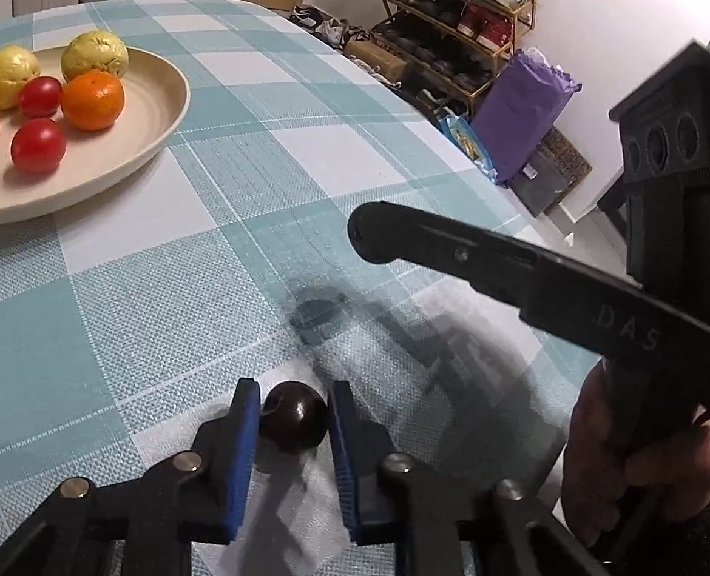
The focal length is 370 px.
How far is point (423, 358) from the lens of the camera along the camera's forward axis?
205mm

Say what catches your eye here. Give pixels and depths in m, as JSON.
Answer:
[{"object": "cream oval plate", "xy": [158, 114], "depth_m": 0.217}, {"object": "shoe rack", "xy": [460, 16], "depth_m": 1.441}, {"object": "dark purple round fruit", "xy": [293, 417], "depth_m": 0.126}, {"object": "purple bag", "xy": [525, 108], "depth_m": 1.377}]

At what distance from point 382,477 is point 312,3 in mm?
3183

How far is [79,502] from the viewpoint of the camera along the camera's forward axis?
2.03 inches

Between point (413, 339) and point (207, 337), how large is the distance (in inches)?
4.42

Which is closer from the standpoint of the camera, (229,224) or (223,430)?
(223,430)

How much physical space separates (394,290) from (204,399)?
12.8cm

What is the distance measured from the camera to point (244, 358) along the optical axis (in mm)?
160

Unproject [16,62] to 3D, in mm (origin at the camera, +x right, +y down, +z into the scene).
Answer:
(-237, -172, 147)

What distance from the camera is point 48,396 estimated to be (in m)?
0.109

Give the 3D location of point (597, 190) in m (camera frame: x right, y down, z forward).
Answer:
(1.263, -0.488, 1.570)

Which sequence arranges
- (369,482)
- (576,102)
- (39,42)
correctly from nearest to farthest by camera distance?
1. (369,482)
2. (39,42)
3. (576,102)

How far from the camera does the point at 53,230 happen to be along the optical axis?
0.148 m

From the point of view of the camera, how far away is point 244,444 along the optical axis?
0.089m

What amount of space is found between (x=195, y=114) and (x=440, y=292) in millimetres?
224

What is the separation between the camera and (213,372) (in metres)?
0.150

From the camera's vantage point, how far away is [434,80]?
1688mm

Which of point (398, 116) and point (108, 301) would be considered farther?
point (398, 116)
